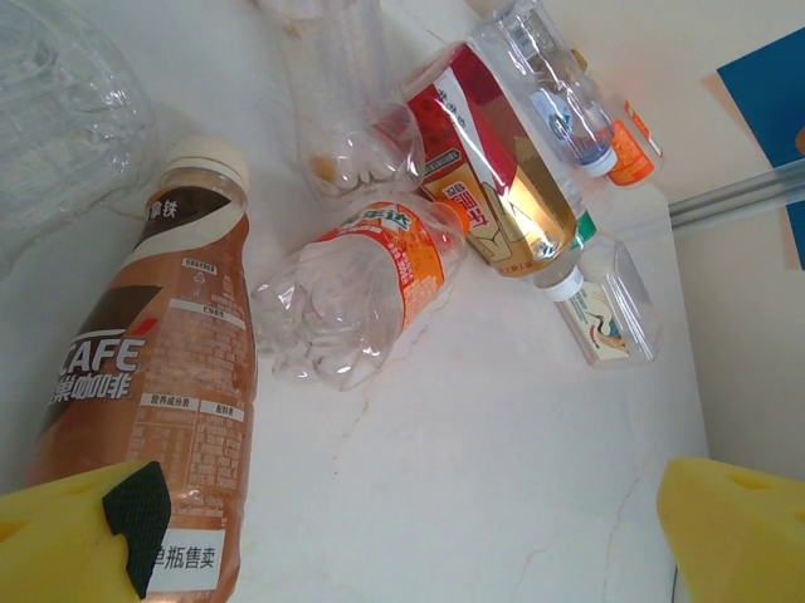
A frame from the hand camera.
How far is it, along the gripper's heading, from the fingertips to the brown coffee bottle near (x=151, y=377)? 43 mm
